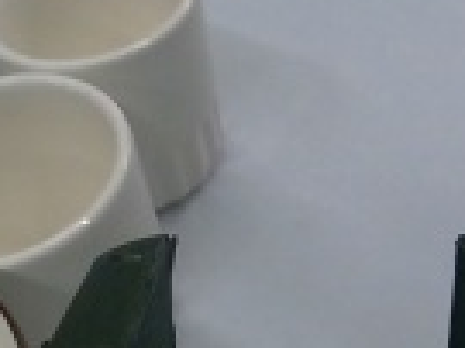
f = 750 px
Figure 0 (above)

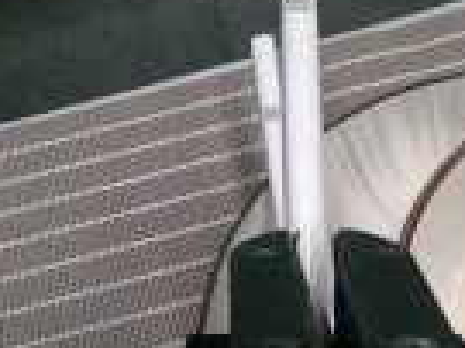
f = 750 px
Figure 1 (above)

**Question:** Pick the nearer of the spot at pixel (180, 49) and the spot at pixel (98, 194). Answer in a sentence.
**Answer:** Of the spot at pixel (98, 194) and the spot at pixel (180, 49), the one nearer the lens is the spot at pixel (98, 194).

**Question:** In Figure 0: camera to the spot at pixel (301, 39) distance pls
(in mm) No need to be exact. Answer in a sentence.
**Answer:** The spot at pixel (301, 39) lies at roughly 306 mm from the camera.

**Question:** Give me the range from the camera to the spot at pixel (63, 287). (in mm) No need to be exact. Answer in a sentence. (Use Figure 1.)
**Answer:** By my estimate, the spot at pixel (63, 287) is 240 mm from the camera.

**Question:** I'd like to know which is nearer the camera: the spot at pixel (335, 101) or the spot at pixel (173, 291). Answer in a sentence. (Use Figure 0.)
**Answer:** The spot at pixel (335, 101) and the spot at pixel (173, 291) differ in depth, and the closer of them is the spot at pixel (173, 291).

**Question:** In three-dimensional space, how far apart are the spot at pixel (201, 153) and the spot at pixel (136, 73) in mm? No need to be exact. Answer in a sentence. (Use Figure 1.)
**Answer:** From the spot at pixel (201, 153) to the spot at pixel (136, 73) it is 901 mm.

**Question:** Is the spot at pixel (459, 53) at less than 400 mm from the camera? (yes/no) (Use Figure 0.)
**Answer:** Yes.

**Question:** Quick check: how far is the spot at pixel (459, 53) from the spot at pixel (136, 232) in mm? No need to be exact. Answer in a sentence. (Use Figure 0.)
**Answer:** As the crow flies, the spot at pixel (459, 53) to the spot at pixel (136, 232) is 165 mm.

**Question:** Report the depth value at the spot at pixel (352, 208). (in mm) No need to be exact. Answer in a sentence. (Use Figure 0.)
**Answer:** The spot at pixel (352, 208) lies at roughly 247 mm from the camera.

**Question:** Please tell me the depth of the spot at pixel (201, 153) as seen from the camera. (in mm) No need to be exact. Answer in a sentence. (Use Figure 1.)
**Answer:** The distance between the lens and the spot at pixel (201, 153) is 264 mm.

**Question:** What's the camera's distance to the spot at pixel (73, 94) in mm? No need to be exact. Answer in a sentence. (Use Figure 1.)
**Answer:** Relative to the camera, the spot at pixel (73, 94) sits at a depth of 1144 mm.

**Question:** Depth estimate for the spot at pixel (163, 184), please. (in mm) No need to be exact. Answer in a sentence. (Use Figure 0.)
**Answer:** The estimated depth of the spot at pixel (163, 184) from the camera is 243 mm.

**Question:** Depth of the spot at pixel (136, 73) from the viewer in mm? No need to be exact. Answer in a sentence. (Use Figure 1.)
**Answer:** The range from the camera to the spot at pixel (136, 73) is 1144 mm.

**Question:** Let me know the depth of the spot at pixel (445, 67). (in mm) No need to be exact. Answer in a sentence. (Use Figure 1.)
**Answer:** Along the camera's viewing axis, the spot at pixel (445, 67) is 273 mm out.

